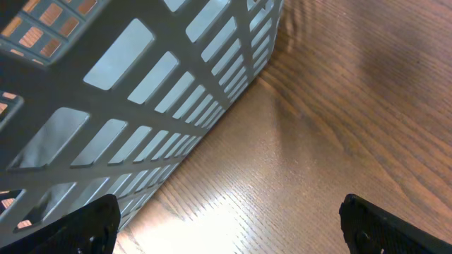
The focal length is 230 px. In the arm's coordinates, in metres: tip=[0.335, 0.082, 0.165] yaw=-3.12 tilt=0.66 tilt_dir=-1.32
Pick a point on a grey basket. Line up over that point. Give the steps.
Grey basket: at (128, 71)
Where the gripper would land: (253, 184)
Offset right in the image ≈ -0.031 m
Offset up in the image ≈ 0.051 m
Image right, in the arm's axes = (cos(yaw), sin(yaw)) = (cos(-3.12), sin(-3.12)) = (-1.000, -0.022)
Image up, in the arm's axes = (-sin(yaw), cos(yaw)) = (0.022, -1.000)
Move = offset right × image right + offset up × image up = -0.031 × (-1.000, -0.022) + 0.051 × (0.022, -1.000) = (0.032, -0.050) m
Target = tip + move = (0.335, 0.082) + (0.032, -0.050) = (0.367, 0.032) m
Length of the move = √(0.032² + (-0.050)²) = 0.059 m
Already lined up (within 0.02 m)? 0.059 ≥ 0.02, so no
